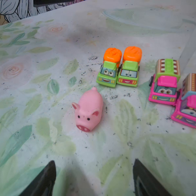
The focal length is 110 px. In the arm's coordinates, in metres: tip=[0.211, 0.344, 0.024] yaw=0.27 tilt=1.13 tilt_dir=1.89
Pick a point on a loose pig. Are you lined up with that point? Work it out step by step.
Loose pig: at (87, 109)
Spot straight below the gripper: (95, 170)
Error right in the image ≈ -0.005 m
Error up in the image ≈ 0.049 m
Image right, in the arm's axes = (cos(yaw), sin(yaw)) = (cos(0.27), sin(0.27)) = (0.964, 0.267)
Image up, in the arm's axes = (-sin(yaw), cos(yaw)) = (-0.267, 0.964)
Move = error right × image right + error up × image up = -0.005 × (0.964, 0.267) + 0.049 × (-0.267, 0.964) = (-0.018, 0.046) m
New position = tip + move = (0.211, 0.344) + (-0.018, 0.046) = (0.193, 0.390) m
Distance to move = √((-0.018)² + 0.046²) = 0.049 m
Lined up (within 0.02 m)? 0.049 ≥ 0.02, so no
